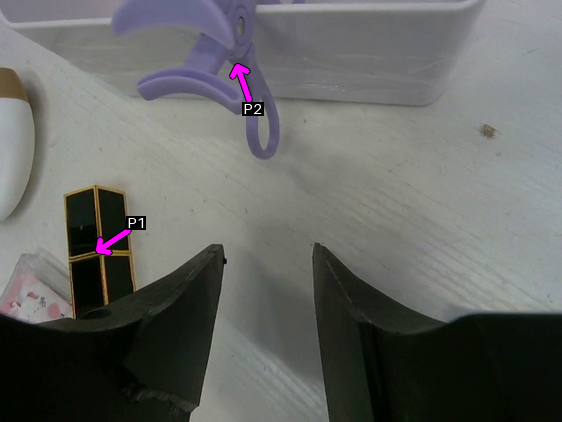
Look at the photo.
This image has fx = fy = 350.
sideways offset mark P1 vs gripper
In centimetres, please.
left 8.9
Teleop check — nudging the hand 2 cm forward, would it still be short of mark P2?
Yes
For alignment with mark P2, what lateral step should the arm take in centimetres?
left 0.9
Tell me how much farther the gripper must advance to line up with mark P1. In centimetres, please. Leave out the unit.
1.6
